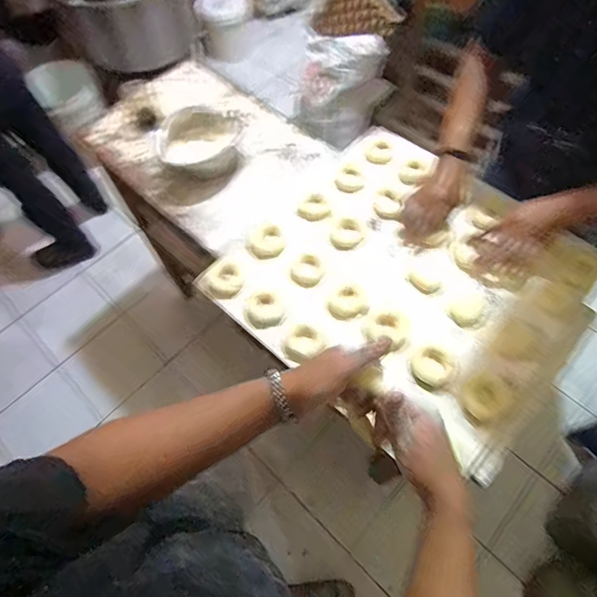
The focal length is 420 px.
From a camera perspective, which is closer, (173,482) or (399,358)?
(173,482)

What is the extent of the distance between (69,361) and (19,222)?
0.819m

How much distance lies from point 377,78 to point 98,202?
1.495 meters

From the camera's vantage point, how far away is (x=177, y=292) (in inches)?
70.75

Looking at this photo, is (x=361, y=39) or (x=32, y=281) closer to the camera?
(x=361, y=39)

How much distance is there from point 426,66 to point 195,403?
6.166ft

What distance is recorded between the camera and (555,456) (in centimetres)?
142.3

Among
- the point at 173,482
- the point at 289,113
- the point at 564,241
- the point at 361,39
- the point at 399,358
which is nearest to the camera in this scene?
the point at 173,482

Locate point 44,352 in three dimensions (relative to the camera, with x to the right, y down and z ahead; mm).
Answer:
(-1160, 248, 1928)

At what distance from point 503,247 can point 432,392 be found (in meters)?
0.312

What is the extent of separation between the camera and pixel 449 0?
1.607 metres

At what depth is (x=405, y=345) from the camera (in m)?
0.740

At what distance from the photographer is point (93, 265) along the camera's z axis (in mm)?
1982

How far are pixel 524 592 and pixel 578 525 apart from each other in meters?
0.279

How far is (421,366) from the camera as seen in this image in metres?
0.719

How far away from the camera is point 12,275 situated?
2.070 metres

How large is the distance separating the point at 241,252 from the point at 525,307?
0.547 meters

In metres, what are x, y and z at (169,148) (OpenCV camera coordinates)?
(-0.300, -0.349, 0.986)

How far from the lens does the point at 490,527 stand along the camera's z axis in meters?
1.370

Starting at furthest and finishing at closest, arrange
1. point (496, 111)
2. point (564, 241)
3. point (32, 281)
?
point (32, 281), point (496, 111), point (564, 241)

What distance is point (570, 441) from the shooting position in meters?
1.428

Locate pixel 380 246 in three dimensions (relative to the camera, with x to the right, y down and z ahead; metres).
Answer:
(0.164, -0.103, 0.846)

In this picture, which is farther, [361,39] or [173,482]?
[361,39]
